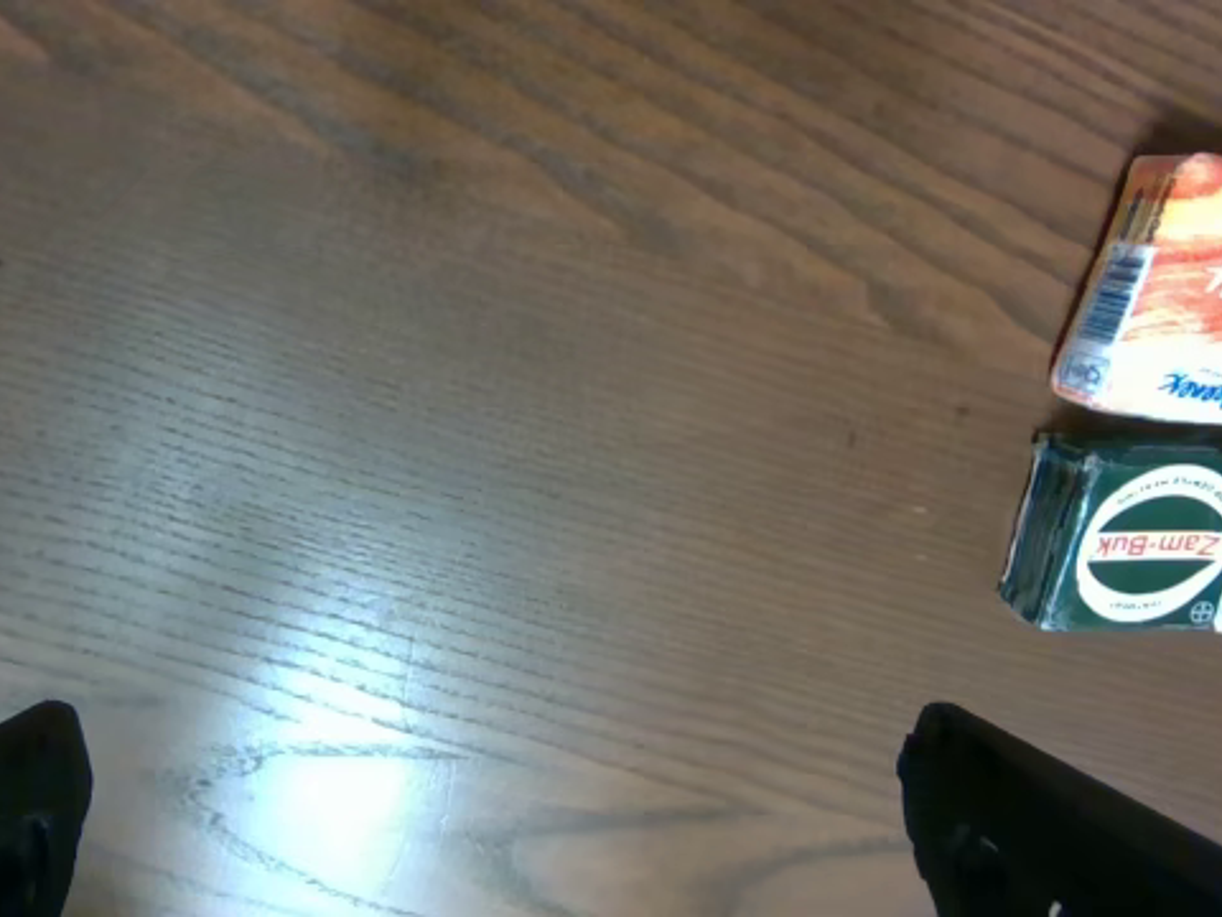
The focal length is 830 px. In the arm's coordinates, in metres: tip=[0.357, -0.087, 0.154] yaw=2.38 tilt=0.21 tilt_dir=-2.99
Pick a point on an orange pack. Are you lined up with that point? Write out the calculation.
Orange pack: pixel (1190, 281)
Going straight down, the gripper lands at: (414, 415)
Gap right in the picture ≈ 0.220 m
Gap up in the picture ≈ 0.044 m
Picture right, in the arm's axes = (cos(yaw), sin(yaw)) = (cos(2.38), sin(2.38)) = (-0.724, 0.690)
Picture up, in the arm's axes = (-sin(yaw), cos(yaw)) = (-0.690, -0.724)
Move = gap right × picture right + gap up × picture up = 0.220 × (-0.724, 0.690) + 0.044 × (-0.690, -0.724) = (-0.190, 0.120) m
Target = tip + move = (0.357, -0.087) + (-0.190, 0.120) = (0.167, 0.033) m
Distance to move = √((-0.190)² + 0.120²) = 0.225 m
Lined up (within 0.02 m)? 0.225 ≥ 0.02, so no
